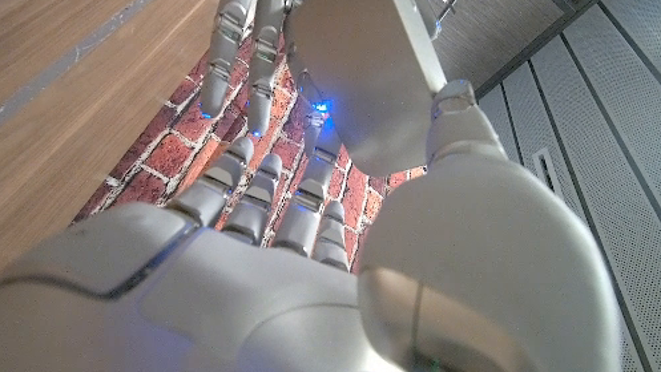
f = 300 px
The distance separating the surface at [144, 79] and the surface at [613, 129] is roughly 1.82 m.
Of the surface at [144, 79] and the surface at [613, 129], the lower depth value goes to the surface at [144, 79].
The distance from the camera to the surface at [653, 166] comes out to 1.20 m.
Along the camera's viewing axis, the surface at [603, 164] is 1.34 m out.
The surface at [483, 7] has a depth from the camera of 1.82 m.
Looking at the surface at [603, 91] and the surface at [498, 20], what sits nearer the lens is the surface at [603, 91].
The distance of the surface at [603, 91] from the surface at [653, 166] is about 0.48 m.
